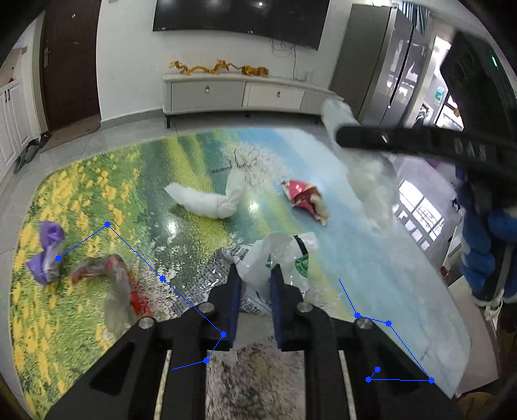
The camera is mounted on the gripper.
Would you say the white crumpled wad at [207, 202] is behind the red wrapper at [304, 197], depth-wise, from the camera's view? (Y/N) N
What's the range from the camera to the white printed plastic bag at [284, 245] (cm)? 12.8 centimetres
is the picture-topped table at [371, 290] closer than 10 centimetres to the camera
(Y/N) N
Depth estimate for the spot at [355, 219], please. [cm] 24.9 centimetres
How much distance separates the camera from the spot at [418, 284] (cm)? 18.8 centimetres
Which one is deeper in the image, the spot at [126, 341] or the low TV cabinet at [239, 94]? The low TV cabinet at [239, 94]
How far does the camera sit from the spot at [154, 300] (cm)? 14.1 centimetres
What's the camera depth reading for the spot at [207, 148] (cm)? 30.5 centimetres
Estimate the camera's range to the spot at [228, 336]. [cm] 6.5 centimetres
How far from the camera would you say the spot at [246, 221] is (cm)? 21.6 centimetres
